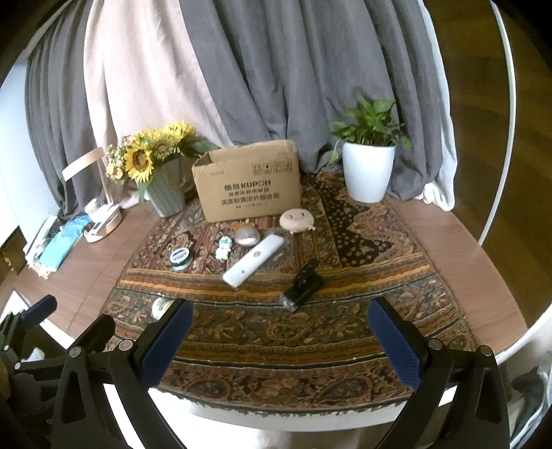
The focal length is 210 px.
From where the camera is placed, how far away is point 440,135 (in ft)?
1.23

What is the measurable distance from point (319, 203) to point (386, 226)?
7.10 inches

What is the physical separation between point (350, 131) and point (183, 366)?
1.820 ft

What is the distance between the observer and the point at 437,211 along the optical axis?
45.7 cm

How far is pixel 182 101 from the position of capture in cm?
49.6

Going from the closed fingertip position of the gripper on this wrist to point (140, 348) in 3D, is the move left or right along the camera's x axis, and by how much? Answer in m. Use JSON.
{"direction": "left", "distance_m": 0.054}

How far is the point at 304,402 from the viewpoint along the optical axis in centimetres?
18.8

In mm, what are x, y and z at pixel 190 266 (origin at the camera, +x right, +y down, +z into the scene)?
(-176, 57, 396)

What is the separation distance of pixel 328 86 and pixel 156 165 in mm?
534

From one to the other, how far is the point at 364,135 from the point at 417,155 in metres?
0.14

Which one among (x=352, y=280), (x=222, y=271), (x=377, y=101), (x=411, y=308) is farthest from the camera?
(x=377, y=101)

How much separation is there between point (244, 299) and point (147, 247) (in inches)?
12.78

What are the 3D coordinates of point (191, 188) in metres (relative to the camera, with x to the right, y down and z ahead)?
(-0.303, -0.168, 0.680)

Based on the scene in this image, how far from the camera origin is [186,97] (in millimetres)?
491

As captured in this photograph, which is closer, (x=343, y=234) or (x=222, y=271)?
(x=222, y=271)

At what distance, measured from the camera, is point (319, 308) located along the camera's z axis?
0.961 ft

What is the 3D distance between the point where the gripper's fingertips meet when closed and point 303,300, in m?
0.18

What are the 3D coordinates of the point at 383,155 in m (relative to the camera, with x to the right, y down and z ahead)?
(0.238, -0.187, 0.421)

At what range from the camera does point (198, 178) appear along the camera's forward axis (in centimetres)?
43.4

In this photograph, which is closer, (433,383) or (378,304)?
(433,383)

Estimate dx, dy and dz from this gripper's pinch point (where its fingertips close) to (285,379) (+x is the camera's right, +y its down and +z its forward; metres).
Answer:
(0.006, 0.133, 0.086)

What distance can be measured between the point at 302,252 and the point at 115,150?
56.2cm

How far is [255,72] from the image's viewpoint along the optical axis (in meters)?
0.45

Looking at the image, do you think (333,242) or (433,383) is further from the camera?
(333,242)

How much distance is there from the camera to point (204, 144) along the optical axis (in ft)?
1.88

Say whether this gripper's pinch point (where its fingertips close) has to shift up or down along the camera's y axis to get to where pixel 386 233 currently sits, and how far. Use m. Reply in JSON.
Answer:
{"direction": "up", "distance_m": 0.044}

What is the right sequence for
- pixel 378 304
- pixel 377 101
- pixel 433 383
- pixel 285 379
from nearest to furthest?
pixel 433 383 < pixel 378 304 < pixel 285 379 < pixel 377 101
